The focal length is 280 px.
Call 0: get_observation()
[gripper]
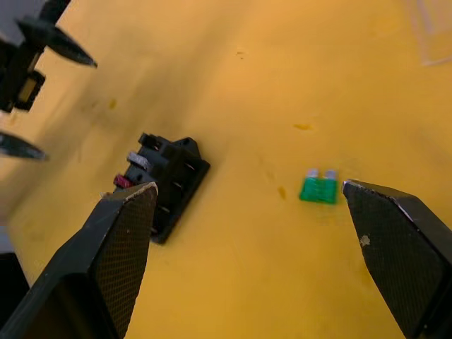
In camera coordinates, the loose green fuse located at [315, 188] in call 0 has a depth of 6 inches.
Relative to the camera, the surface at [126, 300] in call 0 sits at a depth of 3 inches.
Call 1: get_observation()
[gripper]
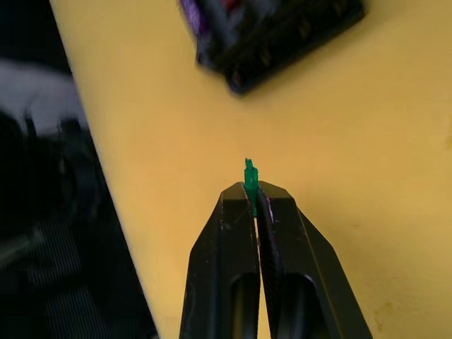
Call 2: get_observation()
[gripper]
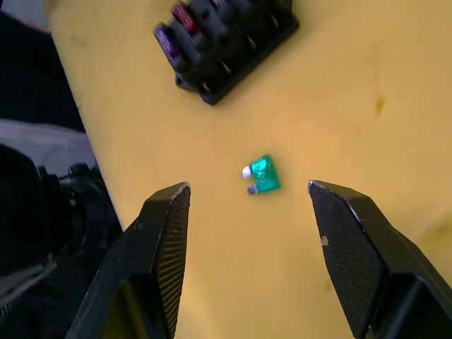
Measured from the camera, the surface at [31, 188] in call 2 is 10 inches away.
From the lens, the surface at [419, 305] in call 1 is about 4 inches away.
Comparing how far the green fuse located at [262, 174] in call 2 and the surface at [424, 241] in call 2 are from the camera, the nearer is the surface at [424, 241] in call 2.
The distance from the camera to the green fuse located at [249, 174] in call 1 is 4 inches.
